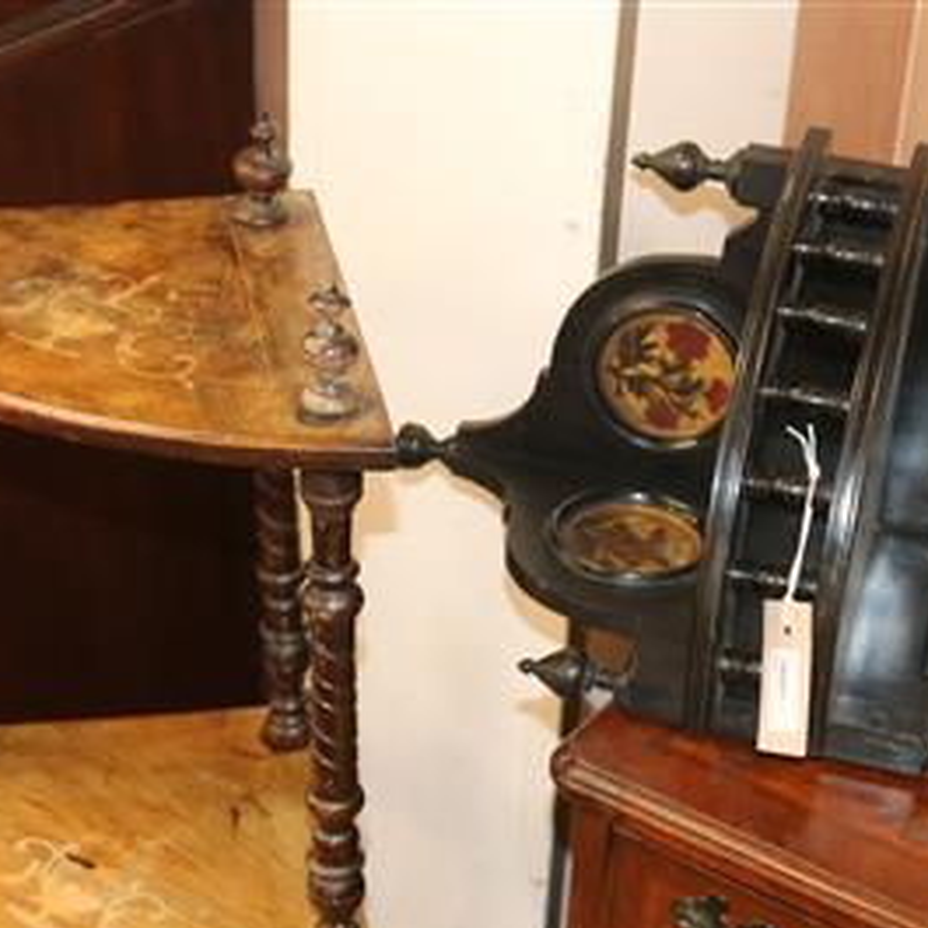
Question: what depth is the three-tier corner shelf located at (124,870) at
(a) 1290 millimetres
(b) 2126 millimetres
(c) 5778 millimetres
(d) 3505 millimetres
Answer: b

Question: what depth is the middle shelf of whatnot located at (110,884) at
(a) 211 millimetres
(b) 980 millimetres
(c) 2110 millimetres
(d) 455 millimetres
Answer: c

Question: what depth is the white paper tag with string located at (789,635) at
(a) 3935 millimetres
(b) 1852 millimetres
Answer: b

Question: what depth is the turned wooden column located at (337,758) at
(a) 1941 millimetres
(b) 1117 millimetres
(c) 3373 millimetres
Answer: a

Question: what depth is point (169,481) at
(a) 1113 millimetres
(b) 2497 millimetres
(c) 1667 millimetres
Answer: b

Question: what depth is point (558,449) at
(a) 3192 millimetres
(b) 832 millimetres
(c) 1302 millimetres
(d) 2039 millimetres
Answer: d

